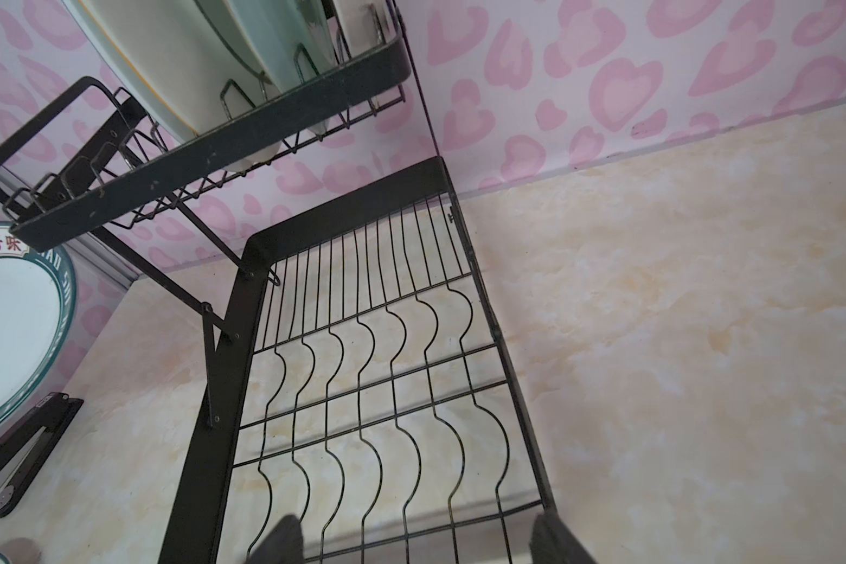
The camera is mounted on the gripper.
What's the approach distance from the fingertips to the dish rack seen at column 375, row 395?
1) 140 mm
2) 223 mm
2) 223 mm
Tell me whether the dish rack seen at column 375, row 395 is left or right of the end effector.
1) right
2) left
2) left
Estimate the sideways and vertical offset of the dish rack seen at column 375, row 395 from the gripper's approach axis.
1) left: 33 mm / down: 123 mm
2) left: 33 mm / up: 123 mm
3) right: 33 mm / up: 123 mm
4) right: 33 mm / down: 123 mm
1) left: 33 mm / down: 123 mm
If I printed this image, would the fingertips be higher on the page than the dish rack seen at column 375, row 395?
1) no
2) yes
1) no
